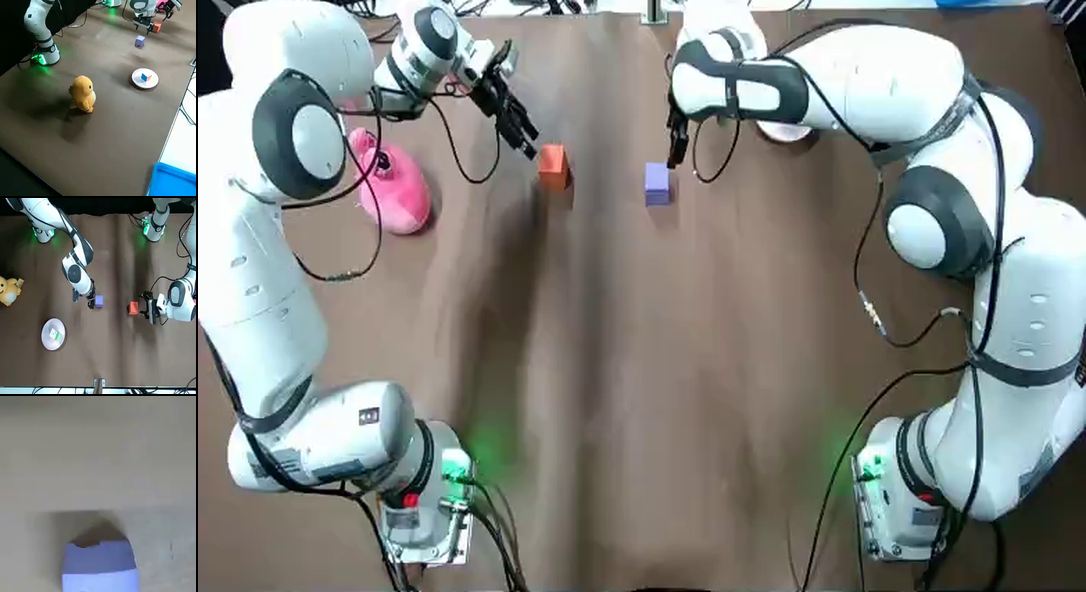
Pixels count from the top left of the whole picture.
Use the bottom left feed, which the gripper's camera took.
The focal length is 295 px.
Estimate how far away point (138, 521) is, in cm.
27.1
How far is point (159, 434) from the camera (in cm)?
24.8
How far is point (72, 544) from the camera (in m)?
0.270
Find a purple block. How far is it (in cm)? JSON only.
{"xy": [100, 590], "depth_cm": 21.8}
